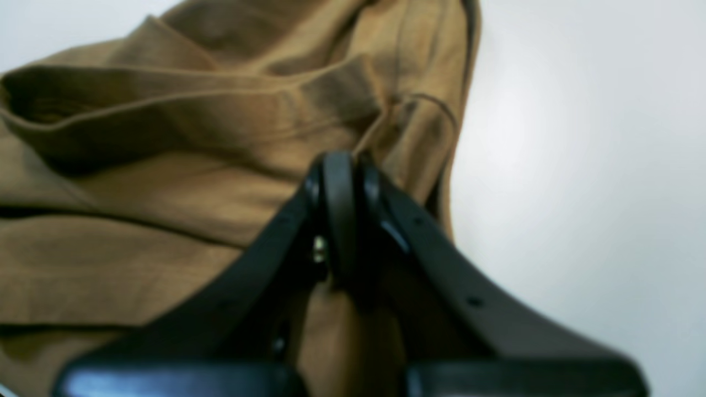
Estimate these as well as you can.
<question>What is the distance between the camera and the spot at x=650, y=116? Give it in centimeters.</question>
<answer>12.5 cm</answer>
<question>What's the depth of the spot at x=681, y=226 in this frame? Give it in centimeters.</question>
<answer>11.5 cm</answer>
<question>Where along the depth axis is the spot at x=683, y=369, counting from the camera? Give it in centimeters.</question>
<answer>10.4 cm</answer>
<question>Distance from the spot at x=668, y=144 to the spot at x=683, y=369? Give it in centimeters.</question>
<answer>8.5 cm</answer>
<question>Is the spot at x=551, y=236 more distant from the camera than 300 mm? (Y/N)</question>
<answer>N</answer>
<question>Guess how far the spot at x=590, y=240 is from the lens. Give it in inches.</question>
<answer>4.6 in</answer>
